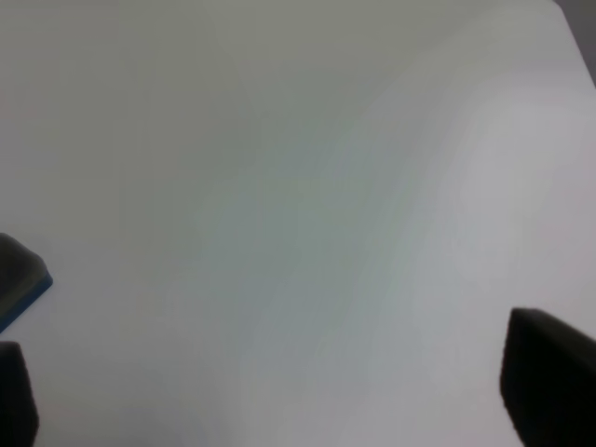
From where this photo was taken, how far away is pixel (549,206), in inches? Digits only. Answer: 18.6
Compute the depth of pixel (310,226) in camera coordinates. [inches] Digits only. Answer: 17.7
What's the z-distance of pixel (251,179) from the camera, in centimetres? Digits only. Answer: 47.3
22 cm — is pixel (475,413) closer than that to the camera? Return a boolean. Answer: False
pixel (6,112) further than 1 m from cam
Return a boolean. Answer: False
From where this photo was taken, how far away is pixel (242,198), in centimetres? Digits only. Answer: 46.1
